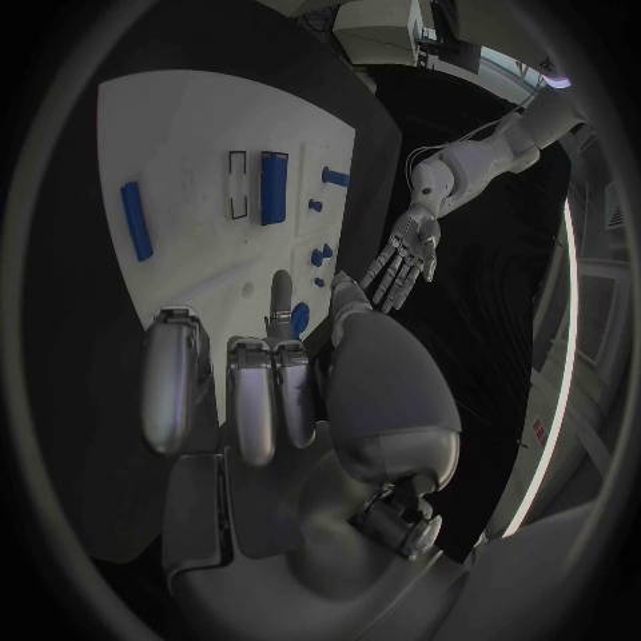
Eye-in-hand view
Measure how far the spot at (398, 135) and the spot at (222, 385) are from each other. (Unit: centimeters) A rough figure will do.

roughly 80 cm

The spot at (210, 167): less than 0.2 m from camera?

yes

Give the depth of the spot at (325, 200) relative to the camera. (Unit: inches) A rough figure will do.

roughly 12 in

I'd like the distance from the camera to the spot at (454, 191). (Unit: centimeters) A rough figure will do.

roughly 29 cm

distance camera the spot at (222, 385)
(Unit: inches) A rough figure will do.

roughly 10 in

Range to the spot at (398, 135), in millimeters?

roughly 484 mm

